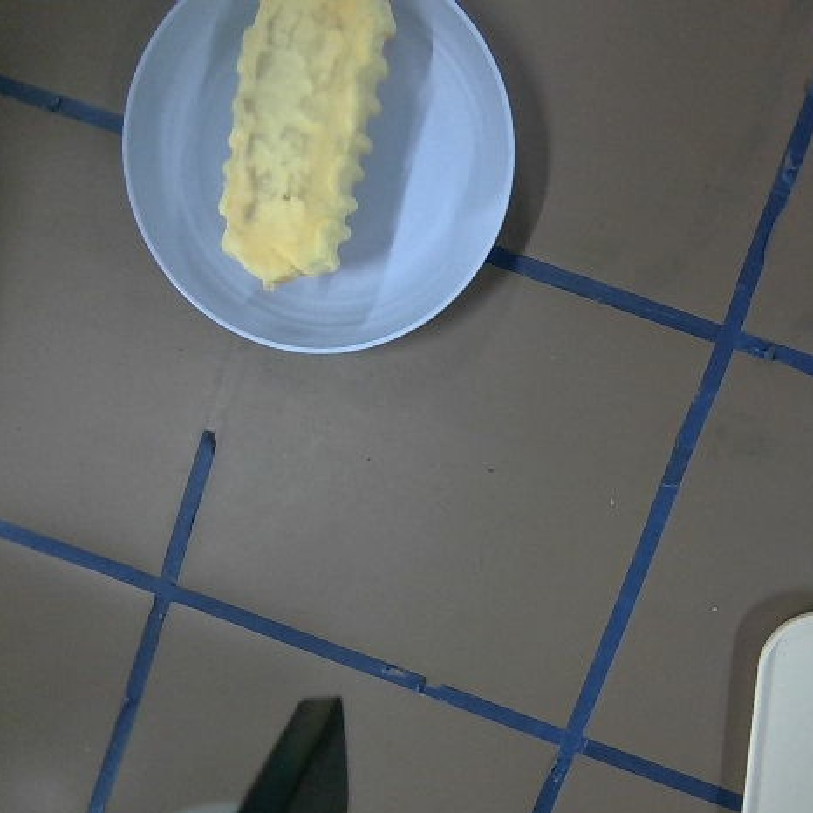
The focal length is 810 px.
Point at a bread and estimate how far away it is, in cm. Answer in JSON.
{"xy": [306, 129], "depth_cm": 37.9}
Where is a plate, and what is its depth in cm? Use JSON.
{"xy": [435, 173], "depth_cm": 42.1}
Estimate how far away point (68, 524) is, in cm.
46.1
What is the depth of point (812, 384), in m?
0.42
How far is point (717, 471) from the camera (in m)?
0.43
